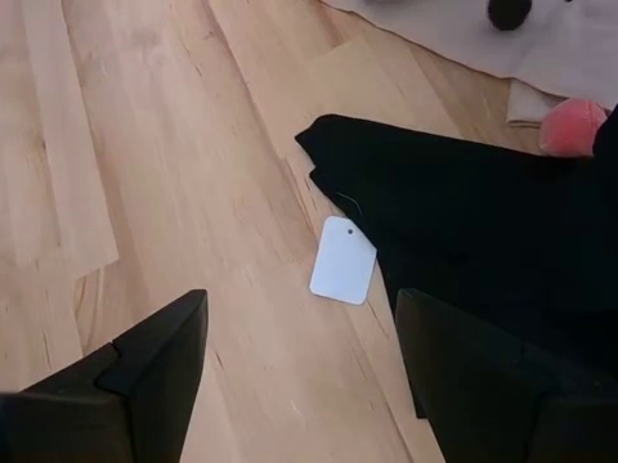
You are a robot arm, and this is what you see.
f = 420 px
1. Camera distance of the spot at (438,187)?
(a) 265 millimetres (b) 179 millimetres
a
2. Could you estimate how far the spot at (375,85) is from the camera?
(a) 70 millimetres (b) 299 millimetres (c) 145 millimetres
b
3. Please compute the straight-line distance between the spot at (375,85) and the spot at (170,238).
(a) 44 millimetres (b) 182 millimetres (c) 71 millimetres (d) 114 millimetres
b
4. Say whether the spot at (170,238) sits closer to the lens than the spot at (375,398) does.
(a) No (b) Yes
a
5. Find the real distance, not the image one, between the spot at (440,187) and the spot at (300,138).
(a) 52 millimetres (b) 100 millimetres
b
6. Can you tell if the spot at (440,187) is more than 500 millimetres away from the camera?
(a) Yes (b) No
b
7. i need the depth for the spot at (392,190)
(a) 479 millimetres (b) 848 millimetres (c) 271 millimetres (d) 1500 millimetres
c
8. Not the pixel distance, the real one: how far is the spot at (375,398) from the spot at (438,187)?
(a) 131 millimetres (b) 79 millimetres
a
